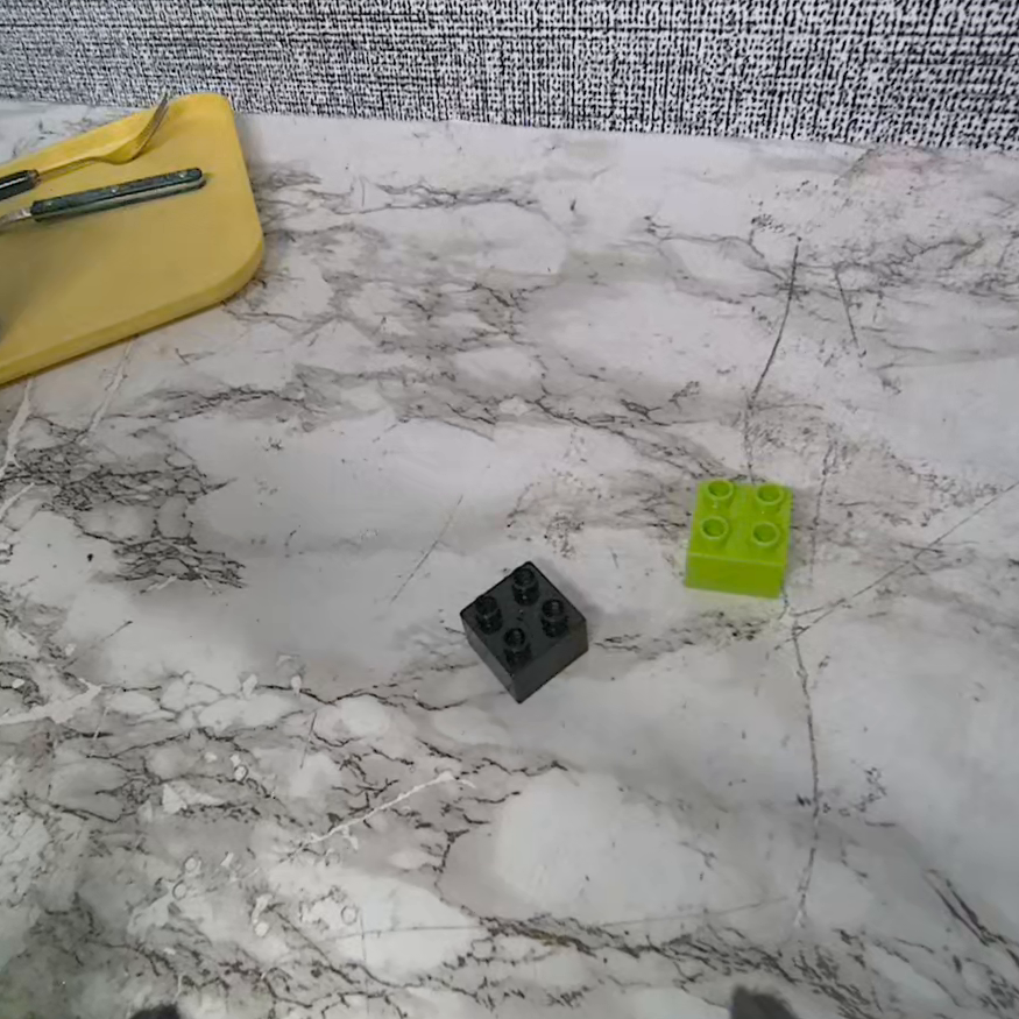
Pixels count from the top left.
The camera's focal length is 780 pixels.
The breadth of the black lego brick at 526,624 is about 3.4 cm.
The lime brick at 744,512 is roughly 3.2 cm across.
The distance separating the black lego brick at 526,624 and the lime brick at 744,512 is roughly 8.5 cm.
